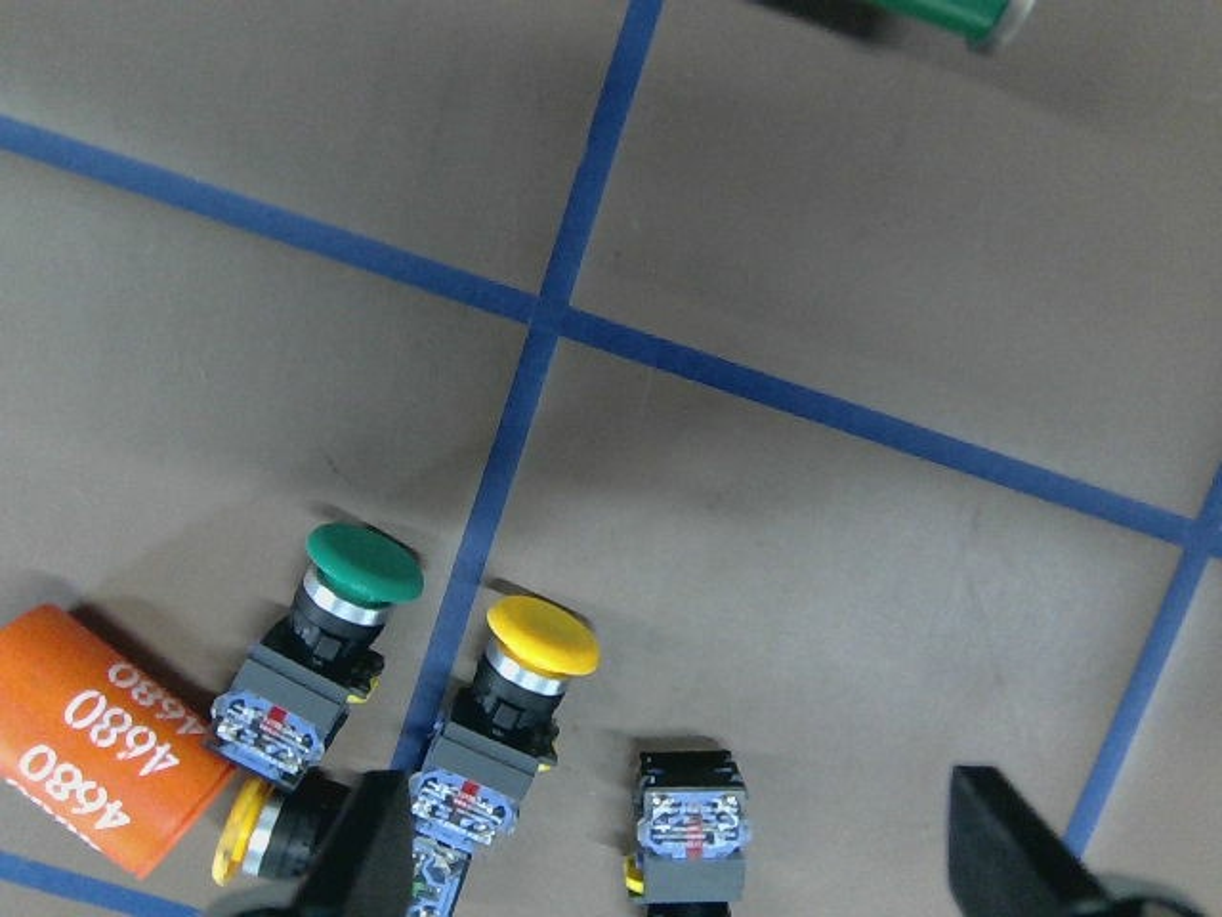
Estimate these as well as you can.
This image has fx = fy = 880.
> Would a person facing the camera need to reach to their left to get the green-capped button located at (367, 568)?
no
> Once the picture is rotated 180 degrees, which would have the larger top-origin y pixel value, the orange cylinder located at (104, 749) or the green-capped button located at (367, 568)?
the green-capped button
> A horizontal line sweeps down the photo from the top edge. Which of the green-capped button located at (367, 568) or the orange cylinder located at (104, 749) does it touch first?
the green-capped button
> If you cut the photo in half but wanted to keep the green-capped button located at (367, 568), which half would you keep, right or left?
left
